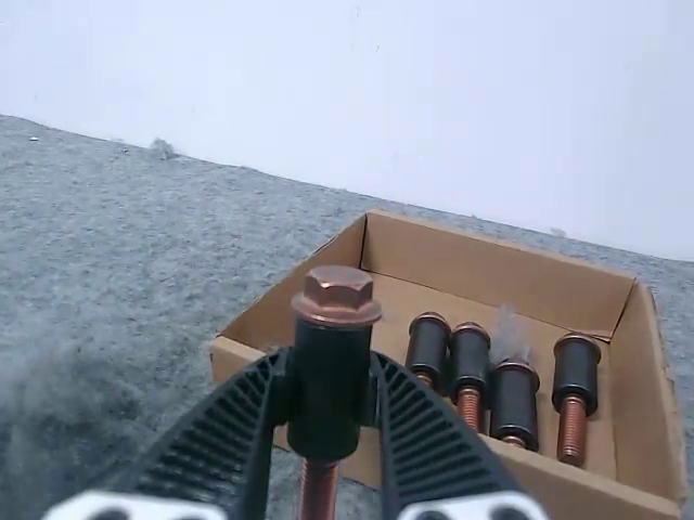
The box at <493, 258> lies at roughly 27.5 centimeters from the camera.
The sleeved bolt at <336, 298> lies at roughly 10.4 centimeters from the camera.
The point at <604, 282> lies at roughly 25.7 centimeters from the camera.
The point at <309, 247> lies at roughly 34.7 centimeters from the camera.
